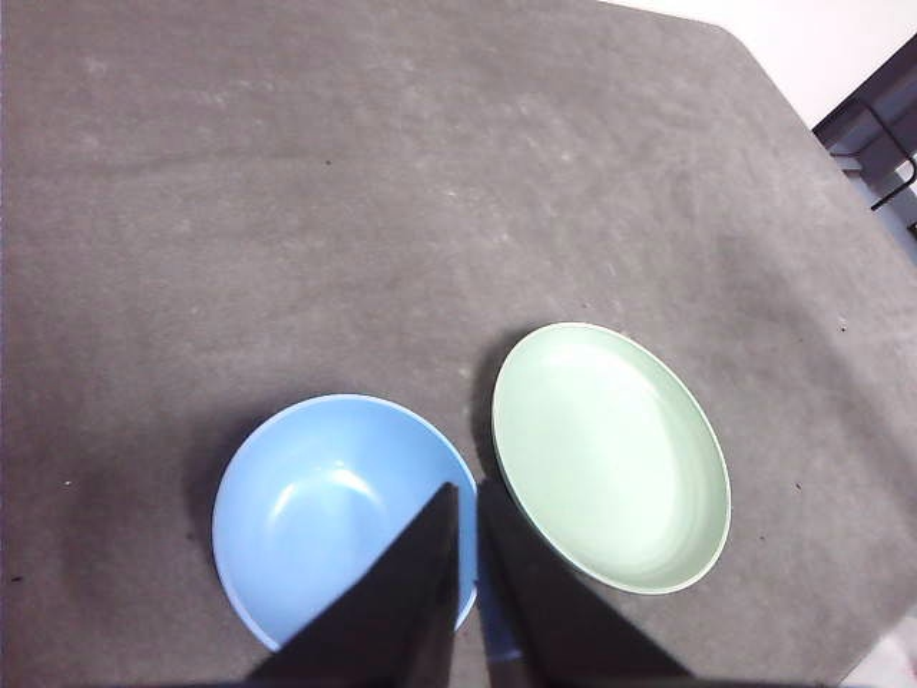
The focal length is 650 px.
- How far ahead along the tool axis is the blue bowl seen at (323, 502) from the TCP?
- 0.206 m.
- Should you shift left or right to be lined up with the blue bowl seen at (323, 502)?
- Left.
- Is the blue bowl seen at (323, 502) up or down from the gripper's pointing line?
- Down.
